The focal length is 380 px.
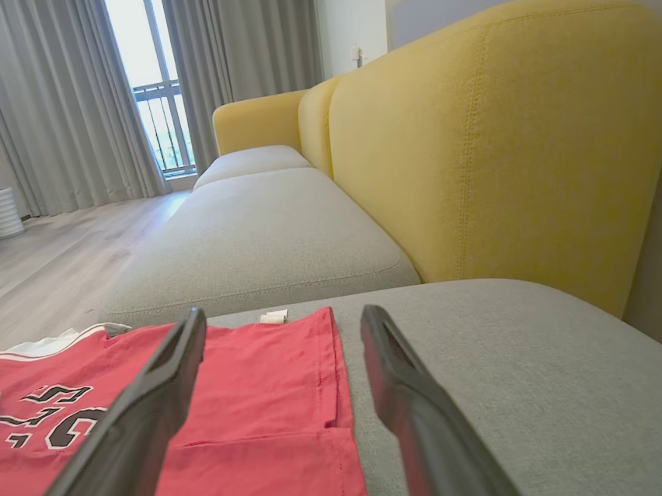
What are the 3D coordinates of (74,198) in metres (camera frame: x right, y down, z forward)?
(-2.451, -0.494, 3.434)

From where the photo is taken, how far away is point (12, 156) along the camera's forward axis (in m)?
3.217

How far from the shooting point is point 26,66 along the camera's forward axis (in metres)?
3.068

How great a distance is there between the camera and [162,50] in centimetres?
337.8

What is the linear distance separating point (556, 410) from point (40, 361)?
1.584 ft

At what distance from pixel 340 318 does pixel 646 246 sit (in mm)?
527

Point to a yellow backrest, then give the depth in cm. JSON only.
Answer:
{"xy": [479, 148], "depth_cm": 55.3}

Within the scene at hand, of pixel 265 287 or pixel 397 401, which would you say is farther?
pixel 265 287

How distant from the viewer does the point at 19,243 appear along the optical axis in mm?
2499

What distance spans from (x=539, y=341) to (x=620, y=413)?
9.1 cm

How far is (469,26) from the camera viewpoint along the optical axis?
1.858ft

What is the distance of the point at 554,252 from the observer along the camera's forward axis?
23.87 inches

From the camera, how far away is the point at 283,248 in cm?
69.3

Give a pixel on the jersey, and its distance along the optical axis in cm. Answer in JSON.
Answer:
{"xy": [247, 413], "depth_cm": 27.0}

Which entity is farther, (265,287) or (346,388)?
(265,287)

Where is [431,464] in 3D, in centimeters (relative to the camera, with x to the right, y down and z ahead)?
(1.9, 4.0, 7.0)

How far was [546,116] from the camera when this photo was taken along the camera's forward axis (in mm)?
539

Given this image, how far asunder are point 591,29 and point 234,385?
0.592 meters

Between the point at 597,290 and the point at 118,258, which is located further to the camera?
the point at 118,258
